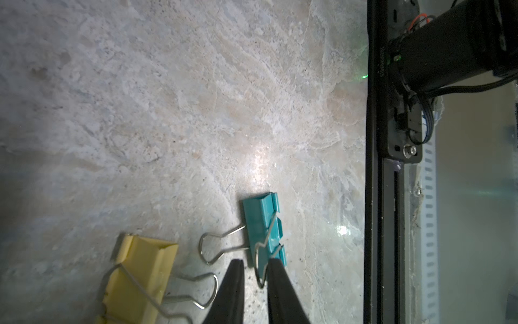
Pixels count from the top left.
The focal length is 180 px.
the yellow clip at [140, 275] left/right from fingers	6 centimeters left
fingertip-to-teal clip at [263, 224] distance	3 centimeters
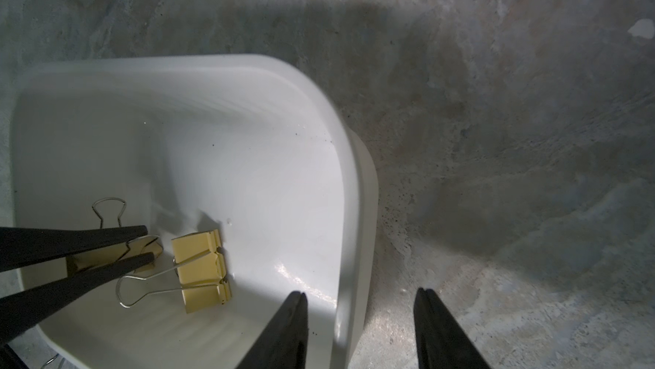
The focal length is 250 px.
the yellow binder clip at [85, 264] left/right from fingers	19 centimeters left
